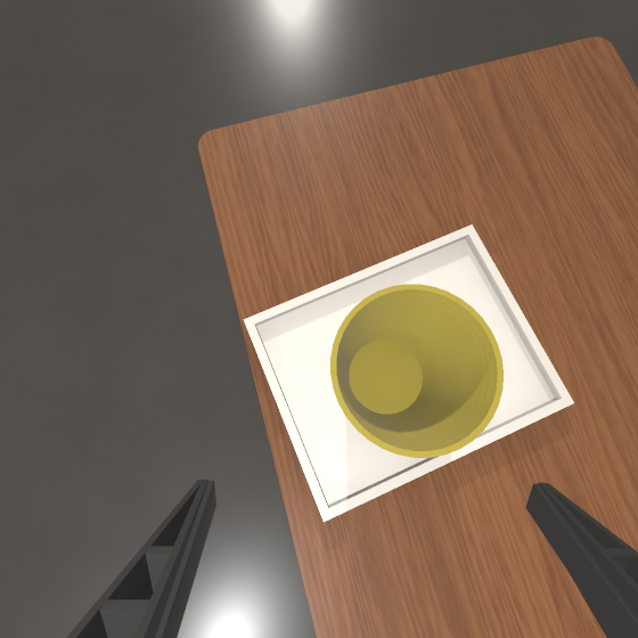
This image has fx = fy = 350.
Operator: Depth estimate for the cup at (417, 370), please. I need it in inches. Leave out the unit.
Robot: 10.2
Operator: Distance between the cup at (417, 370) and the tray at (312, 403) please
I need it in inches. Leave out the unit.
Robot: 3.2
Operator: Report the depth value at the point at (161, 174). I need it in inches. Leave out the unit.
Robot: 12.0
